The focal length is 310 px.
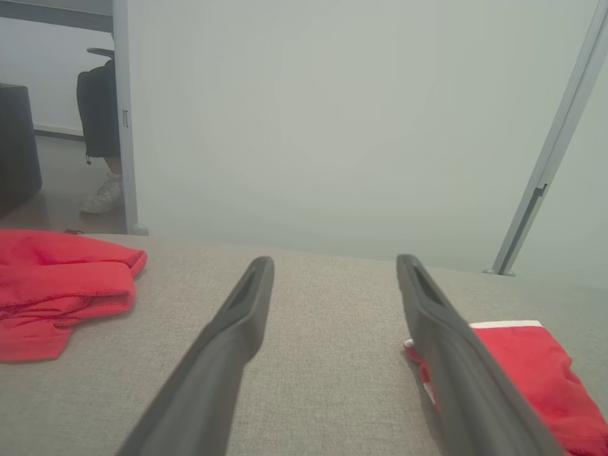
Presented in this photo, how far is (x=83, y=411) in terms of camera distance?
21.5cm

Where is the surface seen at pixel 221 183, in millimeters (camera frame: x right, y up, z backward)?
(-189, 102, -752)

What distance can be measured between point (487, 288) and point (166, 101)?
2.333 feet

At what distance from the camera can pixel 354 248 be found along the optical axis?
80.7cm

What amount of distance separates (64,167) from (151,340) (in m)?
2.172

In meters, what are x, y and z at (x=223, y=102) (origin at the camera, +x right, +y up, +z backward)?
(-0.166, 0.263, -0.686)

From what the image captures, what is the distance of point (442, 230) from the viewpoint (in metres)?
0.783

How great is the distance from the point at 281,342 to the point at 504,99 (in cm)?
72.1

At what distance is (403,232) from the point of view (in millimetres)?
788

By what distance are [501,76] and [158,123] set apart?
0.751m

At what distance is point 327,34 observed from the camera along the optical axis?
2.069 ft

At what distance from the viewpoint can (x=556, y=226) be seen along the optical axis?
2.526ft

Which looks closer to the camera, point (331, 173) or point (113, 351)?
point (113, 351)

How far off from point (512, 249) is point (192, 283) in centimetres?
82.8

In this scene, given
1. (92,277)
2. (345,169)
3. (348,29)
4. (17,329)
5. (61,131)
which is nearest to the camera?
(17,329)

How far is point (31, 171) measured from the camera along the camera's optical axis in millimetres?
1453

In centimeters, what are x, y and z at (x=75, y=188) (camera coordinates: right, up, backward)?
(-116.4, 20.1, -170.4)

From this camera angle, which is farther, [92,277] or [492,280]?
[492,280]

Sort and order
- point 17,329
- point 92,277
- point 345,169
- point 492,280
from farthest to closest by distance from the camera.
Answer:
point 345,169 > point 492,280 > point 92,277 > point 17,329

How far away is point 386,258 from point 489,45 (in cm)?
53.6

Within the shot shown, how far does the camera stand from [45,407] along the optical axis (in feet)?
0.704

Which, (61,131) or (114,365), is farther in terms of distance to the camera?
(61,131)

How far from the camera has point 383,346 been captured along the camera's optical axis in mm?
296
